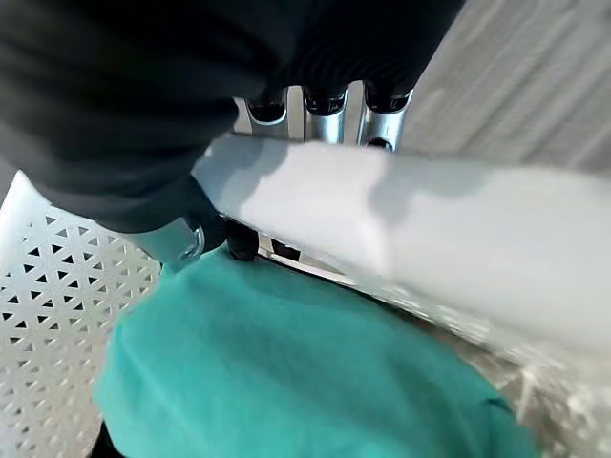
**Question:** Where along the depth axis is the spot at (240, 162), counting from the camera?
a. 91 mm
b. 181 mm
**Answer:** a

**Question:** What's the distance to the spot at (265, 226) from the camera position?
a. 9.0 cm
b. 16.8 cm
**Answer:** a

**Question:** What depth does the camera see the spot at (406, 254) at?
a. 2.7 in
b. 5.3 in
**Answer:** a

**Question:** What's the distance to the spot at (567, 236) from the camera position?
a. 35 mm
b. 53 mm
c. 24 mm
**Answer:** b

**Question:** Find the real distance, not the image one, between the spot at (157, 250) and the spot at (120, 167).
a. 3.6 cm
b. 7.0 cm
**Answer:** a

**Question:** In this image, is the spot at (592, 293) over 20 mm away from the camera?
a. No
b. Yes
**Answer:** b

